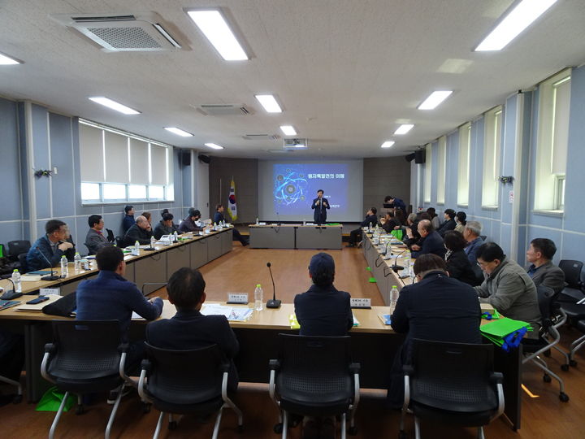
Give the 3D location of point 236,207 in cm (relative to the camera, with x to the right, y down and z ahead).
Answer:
(-225, -47, 1409)

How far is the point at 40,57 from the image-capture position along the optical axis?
3.84 meters

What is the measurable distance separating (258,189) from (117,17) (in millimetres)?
11223

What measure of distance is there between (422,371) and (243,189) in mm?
12714

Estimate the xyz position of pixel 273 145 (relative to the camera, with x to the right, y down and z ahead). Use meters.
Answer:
(-0.56, -2.17, 10.43)

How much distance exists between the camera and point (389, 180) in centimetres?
1363

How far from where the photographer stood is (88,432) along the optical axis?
225 cm

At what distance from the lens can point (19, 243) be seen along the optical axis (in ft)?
18.0

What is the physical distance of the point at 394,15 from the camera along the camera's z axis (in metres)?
2.92

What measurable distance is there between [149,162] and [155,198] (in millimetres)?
1063

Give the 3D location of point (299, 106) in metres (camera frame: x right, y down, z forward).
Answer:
(0.11, -1.88, 5.88)

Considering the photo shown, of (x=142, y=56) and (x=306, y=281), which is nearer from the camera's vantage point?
(x=142, y=56)

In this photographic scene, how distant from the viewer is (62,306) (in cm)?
248

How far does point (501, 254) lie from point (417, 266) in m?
1.05

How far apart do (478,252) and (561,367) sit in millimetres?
1270

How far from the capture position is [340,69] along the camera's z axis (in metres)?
4.15

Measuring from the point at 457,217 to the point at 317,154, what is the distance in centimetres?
624

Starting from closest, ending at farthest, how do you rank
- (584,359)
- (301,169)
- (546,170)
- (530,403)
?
(530,403) → (584,359) → (546,170) → (301,169)

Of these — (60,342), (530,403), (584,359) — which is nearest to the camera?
(60,342)

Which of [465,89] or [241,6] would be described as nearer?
[241,6]

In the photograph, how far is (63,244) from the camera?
4.13 meters

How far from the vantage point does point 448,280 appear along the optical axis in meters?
1.97

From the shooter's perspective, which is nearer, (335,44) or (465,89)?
(335,44)
